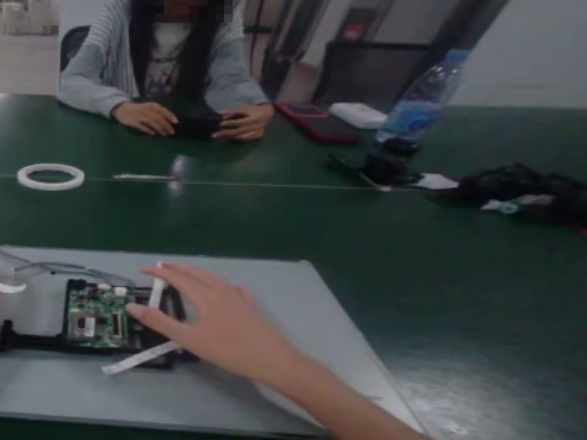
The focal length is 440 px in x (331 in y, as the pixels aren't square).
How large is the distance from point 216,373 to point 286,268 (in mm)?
219

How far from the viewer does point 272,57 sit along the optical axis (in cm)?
349.5

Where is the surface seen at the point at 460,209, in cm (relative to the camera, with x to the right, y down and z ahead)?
(22.1, -1.1, 89.3)

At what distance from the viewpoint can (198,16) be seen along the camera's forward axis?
3.944ft

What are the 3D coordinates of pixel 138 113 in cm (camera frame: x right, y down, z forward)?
(-28.4, -29.7, 91.7)

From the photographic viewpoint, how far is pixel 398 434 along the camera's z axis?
1.003 ft

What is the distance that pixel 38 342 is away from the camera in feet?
0.98

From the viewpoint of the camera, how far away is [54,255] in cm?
42.8

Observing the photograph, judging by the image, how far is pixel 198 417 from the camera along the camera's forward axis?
298 mm

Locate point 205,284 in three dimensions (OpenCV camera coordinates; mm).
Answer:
(-58, 64, 356)

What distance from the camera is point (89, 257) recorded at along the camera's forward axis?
0.45m

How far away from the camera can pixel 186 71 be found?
4.220 feet

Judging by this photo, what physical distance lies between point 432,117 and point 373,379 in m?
0.88

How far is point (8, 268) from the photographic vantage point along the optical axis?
376 mm
